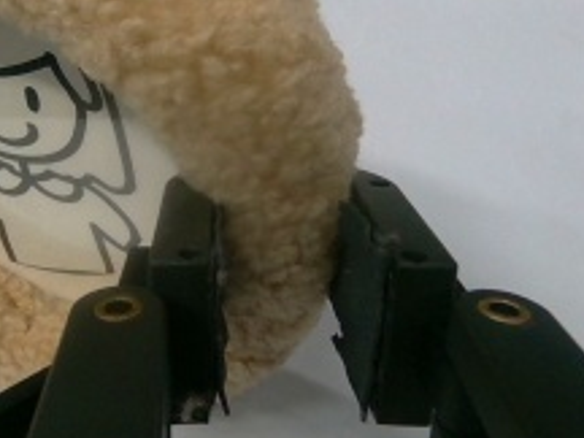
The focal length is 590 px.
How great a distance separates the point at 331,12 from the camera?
0.23 metres

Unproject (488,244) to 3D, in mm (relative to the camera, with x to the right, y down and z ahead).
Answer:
(54, 7, 173)

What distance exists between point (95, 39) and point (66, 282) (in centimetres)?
7.0

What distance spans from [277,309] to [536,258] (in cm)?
9.9

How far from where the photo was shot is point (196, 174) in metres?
0.09

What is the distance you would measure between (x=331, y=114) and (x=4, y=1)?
0.160 feet

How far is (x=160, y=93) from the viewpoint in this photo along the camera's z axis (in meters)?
0.08

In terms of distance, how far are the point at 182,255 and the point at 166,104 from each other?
0.071 ft

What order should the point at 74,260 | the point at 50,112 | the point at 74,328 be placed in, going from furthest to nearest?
the point at 74,260 > the point at 50,112 > the point at 74,328

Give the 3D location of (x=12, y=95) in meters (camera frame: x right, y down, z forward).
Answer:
(-0.046, -0.020, 0.090)

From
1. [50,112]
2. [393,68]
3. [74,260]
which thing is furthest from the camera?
[393,68]

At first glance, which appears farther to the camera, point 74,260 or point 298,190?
point 74,260

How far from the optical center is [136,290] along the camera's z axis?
0.07 meters

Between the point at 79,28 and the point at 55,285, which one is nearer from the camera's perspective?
the point at 79,28

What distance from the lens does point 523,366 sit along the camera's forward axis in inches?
2.53

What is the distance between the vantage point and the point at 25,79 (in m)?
0.09

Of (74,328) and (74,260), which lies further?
(74,260)

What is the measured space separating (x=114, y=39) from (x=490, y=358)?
2.33 inches

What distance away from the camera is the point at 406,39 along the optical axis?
0.721 feet

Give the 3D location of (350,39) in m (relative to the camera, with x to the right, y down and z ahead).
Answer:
(0.021, -0.067, 0.219)

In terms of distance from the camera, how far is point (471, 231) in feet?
0.58

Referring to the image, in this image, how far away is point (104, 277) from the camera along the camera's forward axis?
12.4 cm
